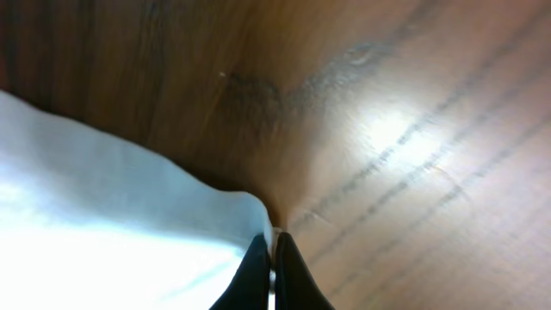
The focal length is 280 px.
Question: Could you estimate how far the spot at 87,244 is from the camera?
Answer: 0.097 m

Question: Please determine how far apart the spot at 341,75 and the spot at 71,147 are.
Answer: 0.080 m

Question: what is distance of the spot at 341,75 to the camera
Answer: 0.074 m

